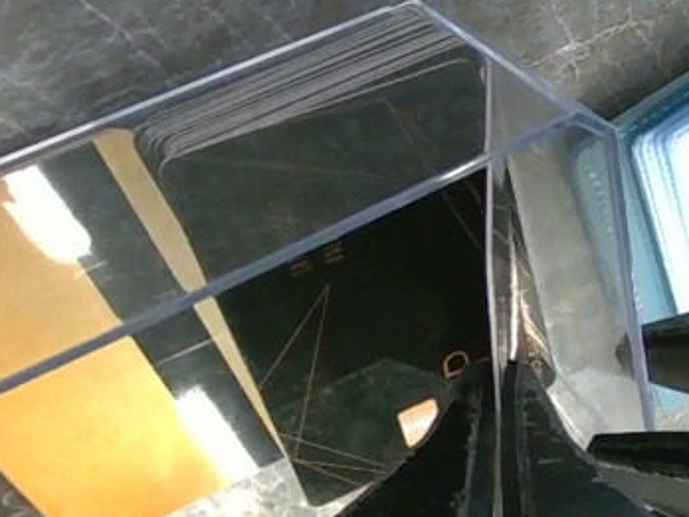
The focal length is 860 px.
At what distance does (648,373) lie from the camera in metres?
0.16

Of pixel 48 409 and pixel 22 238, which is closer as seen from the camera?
pixel 22 238

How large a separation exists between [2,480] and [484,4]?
13.4 centimetres

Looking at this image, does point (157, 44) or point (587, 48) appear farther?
point (587, 48)

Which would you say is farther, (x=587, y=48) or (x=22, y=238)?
(x=587, y=48)

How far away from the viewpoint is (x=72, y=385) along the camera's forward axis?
17.8cm

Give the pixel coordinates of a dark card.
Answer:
(351, 294)

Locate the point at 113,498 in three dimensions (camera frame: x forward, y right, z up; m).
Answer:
(0.195, -0.048, -0.051)

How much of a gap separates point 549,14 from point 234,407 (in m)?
0.11

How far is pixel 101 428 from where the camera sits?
18.6cm

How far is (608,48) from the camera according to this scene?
18.0 centimetres

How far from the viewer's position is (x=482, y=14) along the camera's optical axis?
16.8 cm

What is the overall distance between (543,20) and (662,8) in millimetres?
29

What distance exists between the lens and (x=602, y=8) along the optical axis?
0.17m

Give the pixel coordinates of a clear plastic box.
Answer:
[311,244]

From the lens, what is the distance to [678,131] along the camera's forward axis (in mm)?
179

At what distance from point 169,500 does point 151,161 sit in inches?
3.41

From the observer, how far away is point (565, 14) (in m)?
0.17

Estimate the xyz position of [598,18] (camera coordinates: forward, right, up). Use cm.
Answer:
(17.5, 5.4, 5.1)
